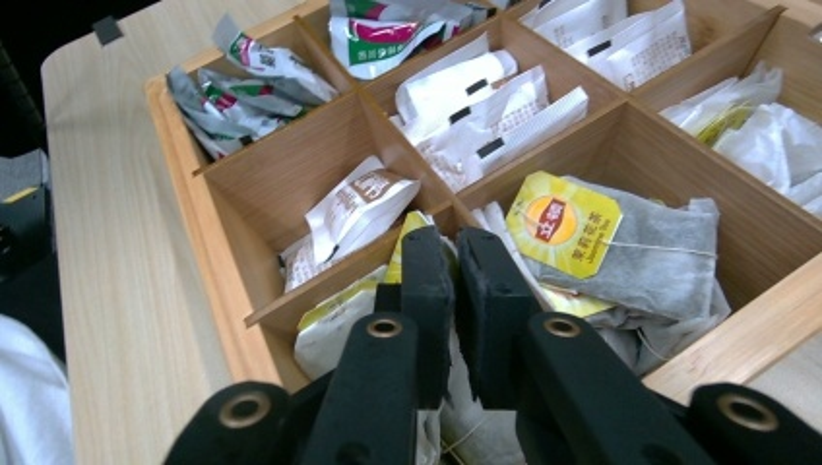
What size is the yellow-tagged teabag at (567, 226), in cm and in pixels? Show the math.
Physical size ≈ 3.1 cm
Edges: (514, 203), (608, 244)
Size in pixels = √((608 - 514)² + (244 - 203)²) = 103 px
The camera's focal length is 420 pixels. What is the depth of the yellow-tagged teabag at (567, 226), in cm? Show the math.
Depth = focal length · physical size / size in pixels = 420 · 3.1 / 103 = 12.6 cm
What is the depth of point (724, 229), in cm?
13.0
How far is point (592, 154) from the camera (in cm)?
15.0
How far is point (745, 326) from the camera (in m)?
0.097
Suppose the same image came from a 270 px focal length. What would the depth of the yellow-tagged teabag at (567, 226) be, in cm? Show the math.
Depth = focal length · physical size / size in pixels = 270 · 3.1 / 103 = 8.1 cm
